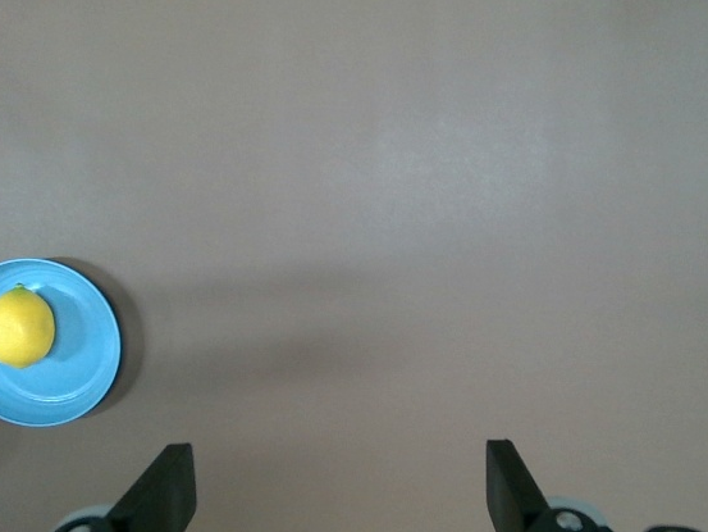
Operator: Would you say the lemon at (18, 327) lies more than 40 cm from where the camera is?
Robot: Yes.
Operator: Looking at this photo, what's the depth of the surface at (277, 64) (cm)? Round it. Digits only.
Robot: 56
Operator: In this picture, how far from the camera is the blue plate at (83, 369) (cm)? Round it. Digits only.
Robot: 59
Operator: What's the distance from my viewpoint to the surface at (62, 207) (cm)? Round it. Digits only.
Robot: 58
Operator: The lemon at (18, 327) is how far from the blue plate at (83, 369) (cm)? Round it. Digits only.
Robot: 9
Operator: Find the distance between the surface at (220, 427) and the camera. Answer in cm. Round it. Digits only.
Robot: 60
